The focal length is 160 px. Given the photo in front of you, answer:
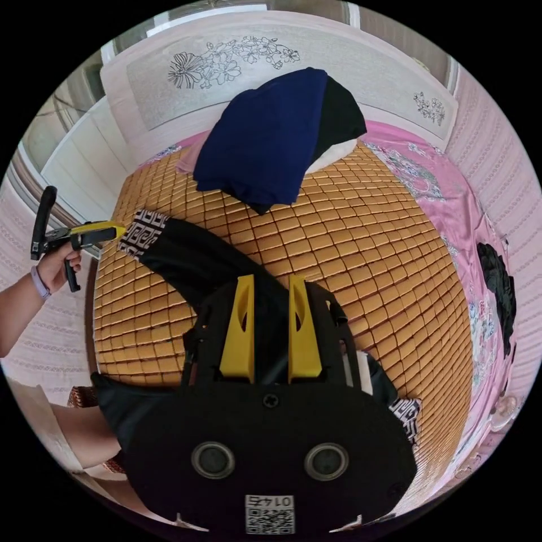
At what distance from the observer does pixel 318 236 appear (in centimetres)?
24.1

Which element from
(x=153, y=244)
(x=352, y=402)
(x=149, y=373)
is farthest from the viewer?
(x=153, y=244)

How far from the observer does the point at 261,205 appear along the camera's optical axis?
0.822 ft

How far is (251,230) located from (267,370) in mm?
206

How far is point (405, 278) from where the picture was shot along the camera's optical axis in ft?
0.704

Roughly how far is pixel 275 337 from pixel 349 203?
0.272m

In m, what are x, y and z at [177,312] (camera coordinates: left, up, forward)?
(0.137, -0.053, 0.203)

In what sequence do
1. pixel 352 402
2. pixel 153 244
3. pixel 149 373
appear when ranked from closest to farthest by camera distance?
pixel 352 402 < pixel 149 373 < pixel 153 244

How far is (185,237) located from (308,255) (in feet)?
0.669

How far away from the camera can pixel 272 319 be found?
0.198 meters

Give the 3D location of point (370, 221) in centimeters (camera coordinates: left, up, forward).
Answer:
(-18.5, 10.2, 24.9)

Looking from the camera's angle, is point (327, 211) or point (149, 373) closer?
point (149, 373)

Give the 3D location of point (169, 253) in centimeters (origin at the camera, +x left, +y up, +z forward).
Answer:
(17.0, 3.8, 22.9)

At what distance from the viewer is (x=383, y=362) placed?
174 millimetres

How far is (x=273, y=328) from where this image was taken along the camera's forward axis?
0.639ft

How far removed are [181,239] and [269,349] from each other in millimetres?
222

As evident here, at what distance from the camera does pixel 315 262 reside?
226mm

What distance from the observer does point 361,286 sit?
8.36 inches

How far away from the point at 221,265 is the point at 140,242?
185 millimetres

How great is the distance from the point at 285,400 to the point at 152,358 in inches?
9.66

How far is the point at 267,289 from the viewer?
0.684 ft

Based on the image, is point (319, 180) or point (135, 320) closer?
point (135, 320)
